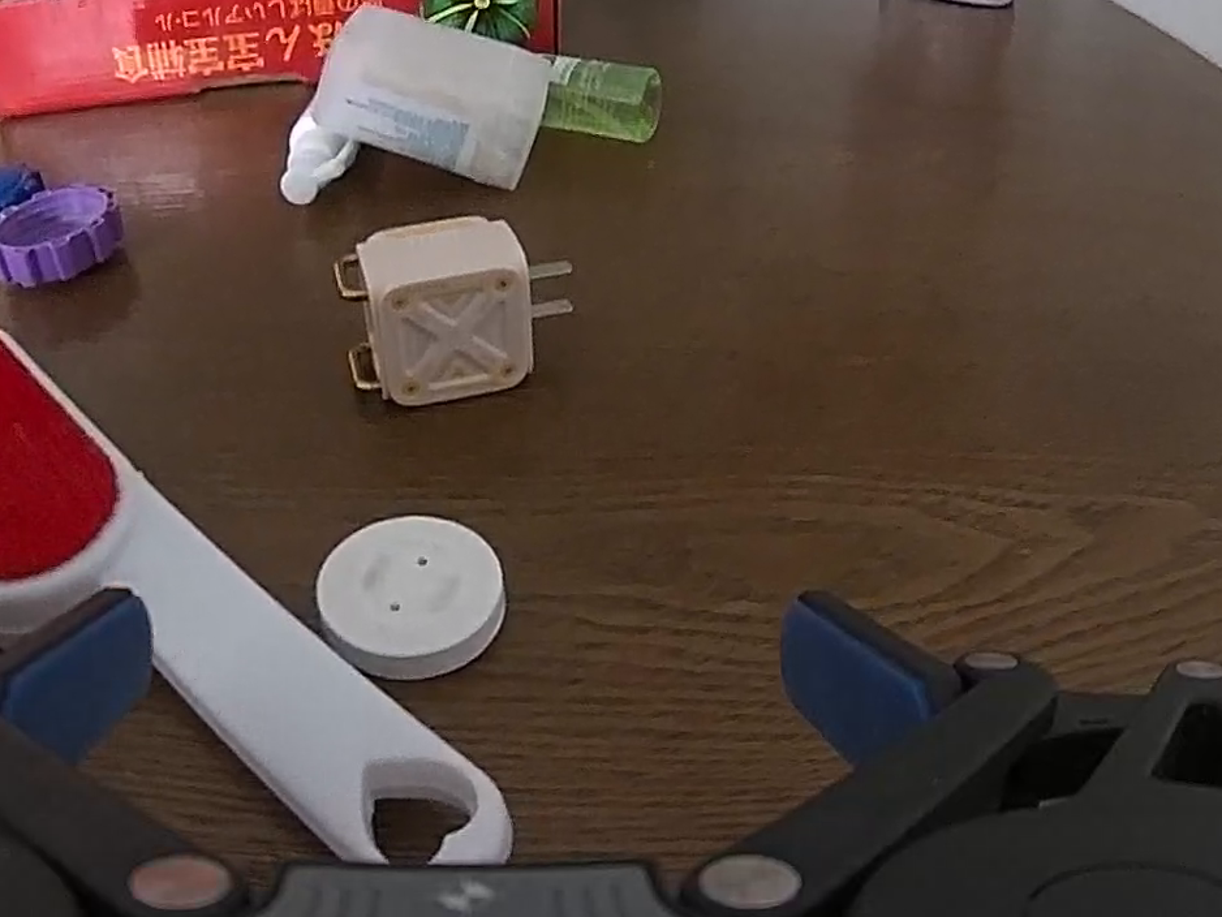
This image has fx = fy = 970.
1. Where, right or left, would the white disc be in a left-right mirrored copy of the picture?
right
2. If the camera turned away from the white disc by mistake, from which edge of the view would the white disc leave, right or left?
left
3. If this photo were flipped upside down, would the beige plug cube located at (452, 317) appear below the white disc?
yes
